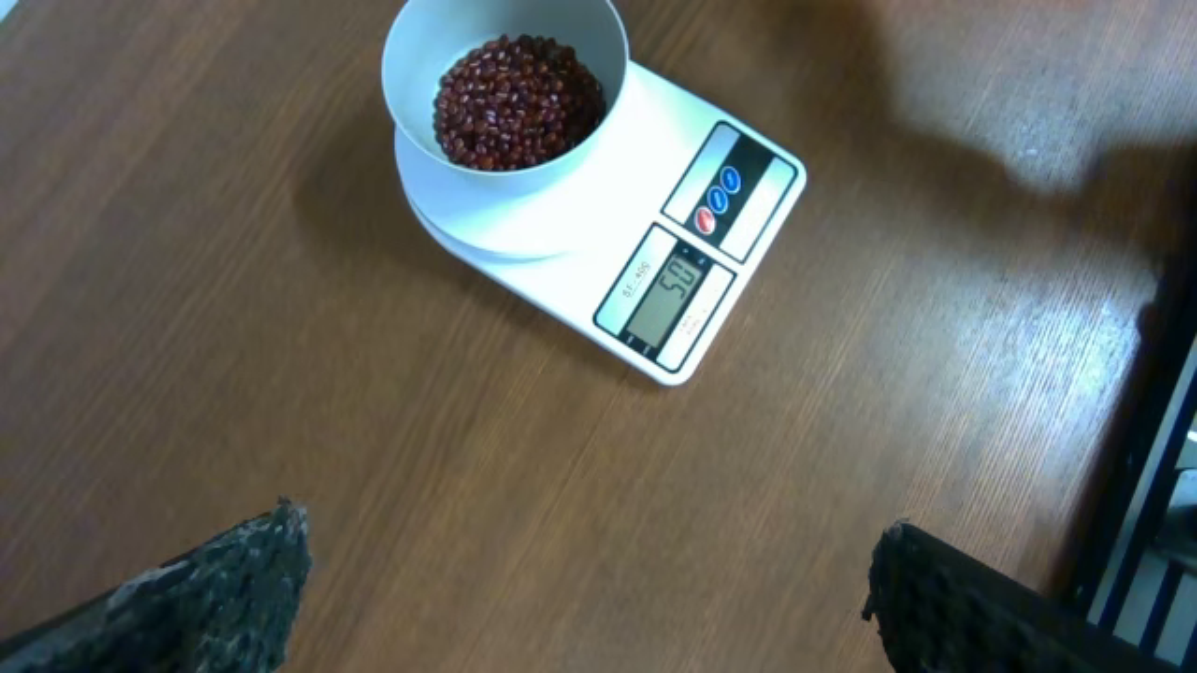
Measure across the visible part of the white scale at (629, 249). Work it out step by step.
Real size ~ 15.2 cm
Opposite edges: (518, 295), (653, 75)
Size in the image = sqrt((653 - 518)**2 + (295 - 75)**2) = 258 px
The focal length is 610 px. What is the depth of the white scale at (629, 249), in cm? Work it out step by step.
Distance = focal length * real size / size in the image = 610 * 15.2 / 258 = 35.9 cm
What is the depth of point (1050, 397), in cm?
33.8
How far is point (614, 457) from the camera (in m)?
0.339
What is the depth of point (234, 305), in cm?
36.5
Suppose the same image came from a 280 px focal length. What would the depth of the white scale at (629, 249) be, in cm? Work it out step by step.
Distance = focal length * real size / size in the image = 280 * 15.2 / 258 = 16.5 cm
